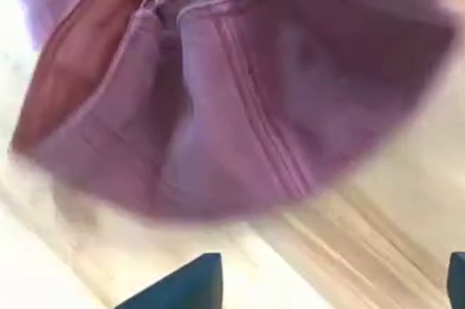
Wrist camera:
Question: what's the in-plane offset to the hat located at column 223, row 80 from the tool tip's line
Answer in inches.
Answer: 1.9 to the left and 1.1 up

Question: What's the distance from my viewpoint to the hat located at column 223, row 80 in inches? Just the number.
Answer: 8.7

